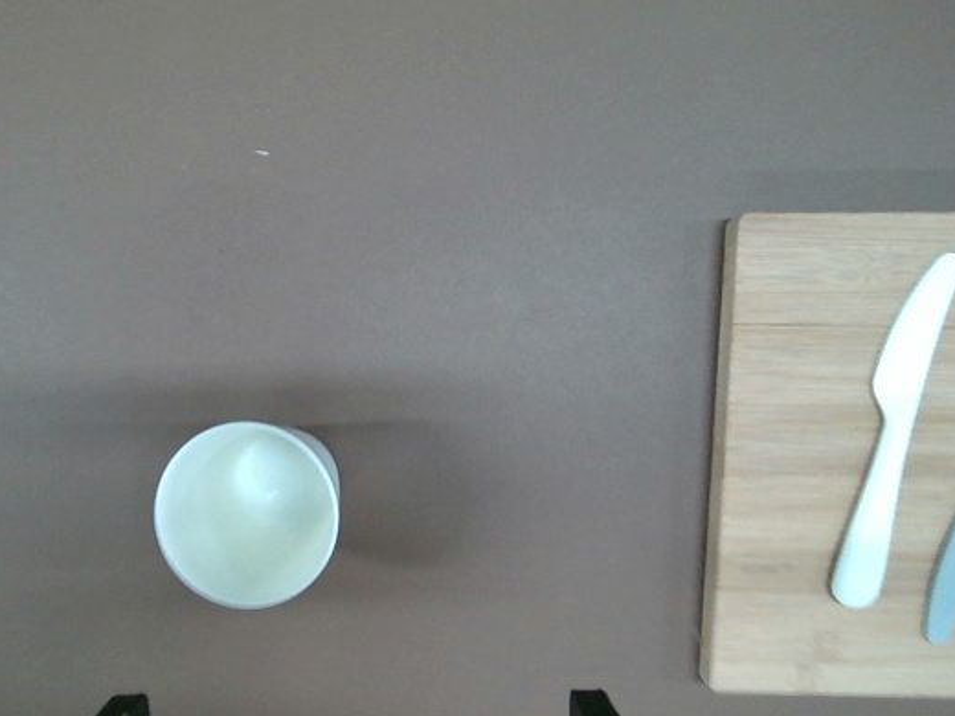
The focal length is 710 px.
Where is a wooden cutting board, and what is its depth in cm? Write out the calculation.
Pixel: (816, 283)
Edges: (845, 215), (845, 693)
Span in pixels = 693 - 215 = 478 px
Physical span ≈ 23.7 cm
Depth = focal length × physical span / span in pixels = 710 × 23.7 / 478 = 35.2 cm
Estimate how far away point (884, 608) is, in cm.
35.3
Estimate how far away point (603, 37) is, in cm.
33.6
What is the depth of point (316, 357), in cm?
35.9
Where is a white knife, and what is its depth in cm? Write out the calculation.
Pixel: (902, 371)
Edges: (846, 604), (933, 262)
Span in pixels = √((933 - 846)² + (604 - 262)²) = 353 px
Physical span ≈ 16.8 cm
Depth = focal length × physical span / span in pixels = 710 × 16.8 / 353 = 33.8 cm
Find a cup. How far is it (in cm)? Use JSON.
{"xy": [248, 496], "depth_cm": 36.3}
